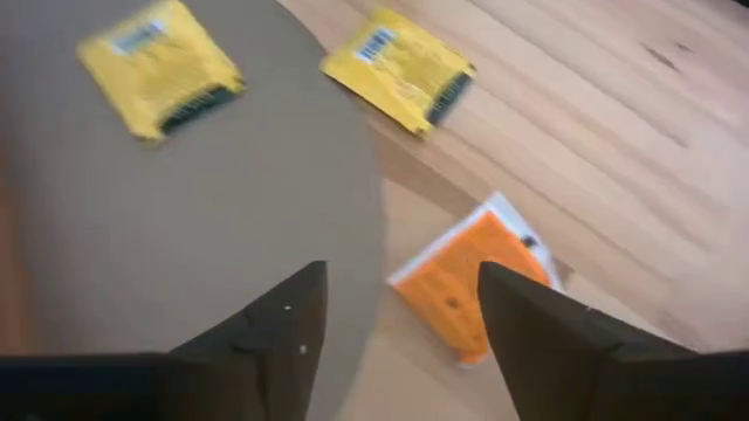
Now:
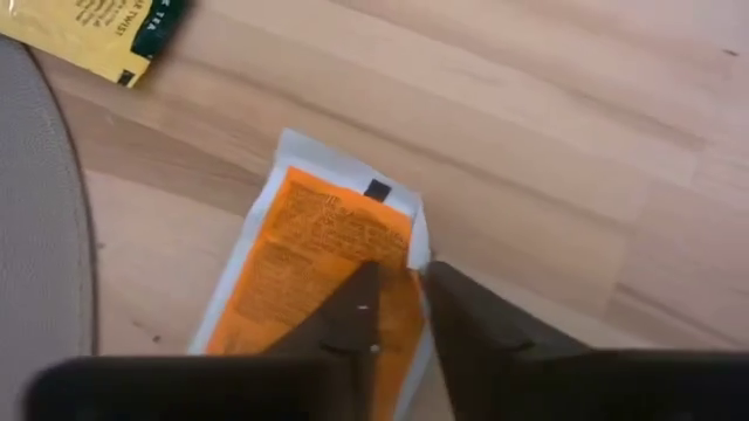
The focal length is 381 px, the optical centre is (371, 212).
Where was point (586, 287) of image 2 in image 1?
[648, 306]
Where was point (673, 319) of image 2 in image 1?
[688, 332]
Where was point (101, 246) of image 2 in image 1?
[388, 222]
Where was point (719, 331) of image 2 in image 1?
[709, 343]
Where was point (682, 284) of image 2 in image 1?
[694, 315]
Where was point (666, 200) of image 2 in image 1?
[690, 271]
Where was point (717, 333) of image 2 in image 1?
[708, 344]
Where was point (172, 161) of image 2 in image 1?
[436, 185]
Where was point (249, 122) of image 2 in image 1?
[482, 175]
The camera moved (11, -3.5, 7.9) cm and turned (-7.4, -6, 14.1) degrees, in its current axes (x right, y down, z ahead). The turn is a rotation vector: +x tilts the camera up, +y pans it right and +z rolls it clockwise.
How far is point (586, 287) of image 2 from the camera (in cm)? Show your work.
Match in image 1: (648, 306)
Lens distortion: small
With the camera's turn undone = (648, 306) rotated by (7.4, 6, -14.1) degrees = (720, 182)
Disparity in x = 720 - 586 = 134 px
Pixels from centre = 720 - 371 = 349 px
Depth = (focal length * move right - pixels from centre * move ahead) / disparity = (381 * 11 - 349 * 7.9) / 134 = (4191 - 2757.1) / 134 = 1433.9 / 134 = 10.7 cm
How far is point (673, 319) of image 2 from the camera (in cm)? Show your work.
Match in image 1: (688, 332)
Lens distortion: small
With the camera's turn undone = (688, 332) rotated by (7.4, 6, -14.1) degrees = (771, 198)
Disparity in y = 198 - 319 = -121 px
Pixels from centre = 198 - 212 = -14 px
Depth = (focal length * move down - pixels from centre * move ahead) / disparity = (381 * (-3.5) - (-14) * 7.9) / (-121) = (-1333.5 - (-110.6)) / (-121) = -1222.9 / (-121) = 10.1 cm
